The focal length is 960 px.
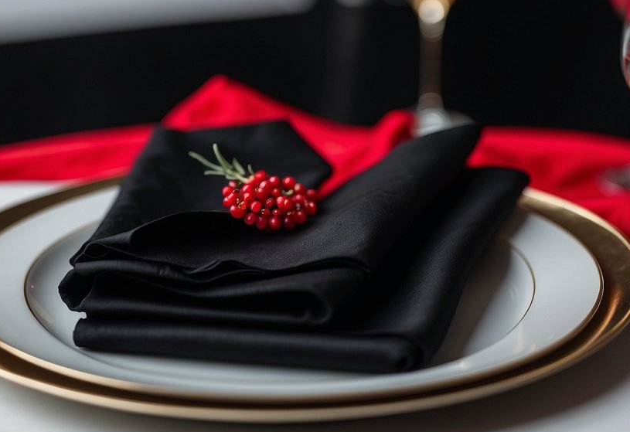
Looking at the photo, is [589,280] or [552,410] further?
[589,280]

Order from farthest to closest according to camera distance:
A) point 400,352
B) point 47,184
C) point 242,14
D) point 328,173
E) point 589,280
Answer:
point 242,14, point 47,184, point 328,173, point 589,280, point 400,352

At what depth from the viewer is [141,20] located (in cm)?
236

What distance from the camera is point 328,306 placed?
0.54 m

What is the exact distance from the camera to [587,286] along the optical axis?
0.65 m

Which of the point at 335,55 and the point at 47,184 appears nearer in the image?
the point at 47,184

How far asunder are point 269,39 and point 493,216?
2.30 m

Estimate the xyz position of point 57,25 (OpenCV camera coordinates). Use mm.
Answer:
(-603, -445, 2216)

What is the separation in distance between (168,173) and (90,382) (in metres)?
0.26

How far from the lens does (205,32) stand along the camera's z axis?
2.88 m

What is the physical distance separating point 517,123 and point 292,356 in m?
2.09

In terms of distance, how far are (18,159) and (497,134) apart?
595 millimetres

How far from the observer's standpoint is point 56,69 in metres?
2.66

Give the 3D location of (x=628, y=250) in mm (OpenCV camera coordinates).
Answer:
(231, 25, 721)

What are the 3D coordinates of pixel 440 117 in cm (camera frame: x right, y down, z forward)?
(20, -16, 153)

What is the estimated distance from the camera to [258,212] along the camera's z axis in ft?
2.18

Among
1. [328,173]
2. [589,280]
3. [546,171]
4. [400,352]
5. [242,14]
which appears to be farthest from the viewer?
[242,14]

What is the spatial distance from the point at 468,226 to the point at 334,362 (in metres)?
0.19

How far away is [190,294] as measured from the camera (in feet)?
1.91

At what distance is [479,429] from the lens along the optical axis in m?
0.53

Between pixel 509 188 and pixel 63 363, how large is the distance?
0.37 metres

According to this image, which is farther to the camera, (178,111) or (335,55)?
(335,55)

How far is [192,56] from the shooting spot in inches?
109
